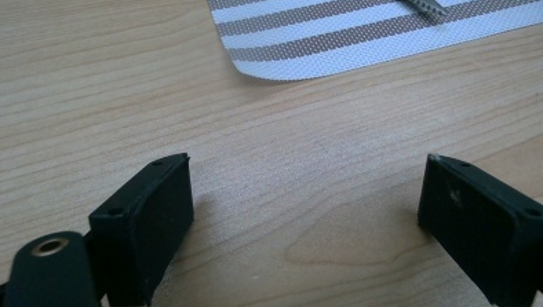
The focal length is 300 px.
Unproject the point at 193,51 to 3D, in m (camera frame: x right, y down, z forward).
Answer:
(-0.036, -0.048, 0.141)

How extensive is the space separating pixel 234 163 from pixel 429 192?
6.6cm

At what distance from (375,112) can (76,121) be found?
0.12m

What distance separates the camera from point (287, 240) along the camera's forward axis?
0.10m

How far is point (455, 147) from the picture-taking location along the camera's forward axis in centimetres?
11.5

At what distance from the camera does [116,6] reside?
158 mm

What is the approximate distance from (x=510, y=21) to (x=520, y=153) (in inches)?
3.18

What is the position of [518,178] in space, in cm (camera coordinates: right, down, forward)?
(9.2, 0.9, 10.8)

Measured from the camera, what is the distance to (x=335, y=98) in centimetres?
12.7

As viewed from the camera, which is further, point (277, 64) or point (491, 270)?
point (277, 64)

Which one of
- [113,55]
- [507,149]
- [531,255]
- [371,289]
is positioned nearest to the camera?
[531,255]

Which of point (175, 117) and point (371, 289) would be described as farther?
point (175, 117)

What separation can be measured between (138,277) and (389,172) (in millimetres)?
88

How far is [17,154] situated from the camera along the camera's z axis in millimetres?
116

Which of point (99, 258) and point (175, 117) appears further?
point (175, 117)

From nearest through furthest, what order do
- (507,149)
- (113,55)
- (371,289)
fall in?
(371,289) < (507,149) < (113,55)

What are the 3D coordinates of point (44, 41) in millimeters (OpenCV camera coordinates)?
(-109, -54, 145)

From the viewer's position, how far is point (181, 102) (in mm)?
127

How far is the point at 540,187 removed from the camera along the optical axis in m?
0.11

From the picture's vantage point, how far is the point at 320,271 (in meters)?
0.09

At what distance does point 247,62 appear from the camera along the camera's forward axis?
13.1 cm

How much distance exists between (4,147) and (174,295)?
0.09 meters
